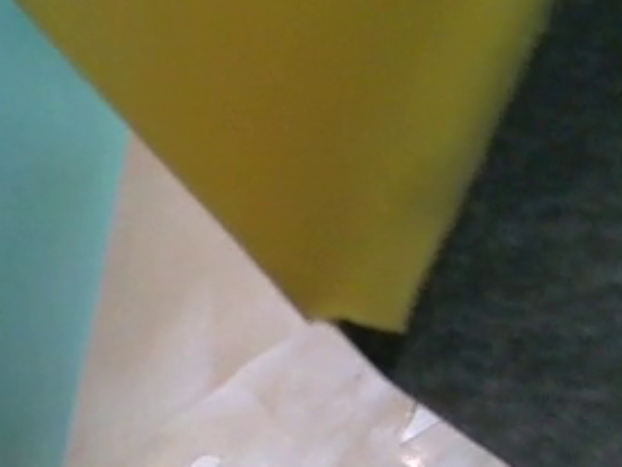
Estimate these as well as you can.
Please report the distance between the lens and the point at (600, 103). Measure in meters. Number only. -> 0.045
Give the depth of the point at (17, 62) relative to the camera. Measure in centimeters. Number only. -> 7.0
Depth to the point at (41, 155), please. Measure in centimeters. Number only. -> 7.5
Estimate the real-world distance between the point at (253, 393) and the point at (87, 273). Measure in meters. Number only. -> 0.040
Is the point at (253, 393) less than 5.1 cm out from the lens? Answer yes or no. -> No.
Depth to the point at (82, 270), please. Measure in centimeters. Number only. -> 8.4
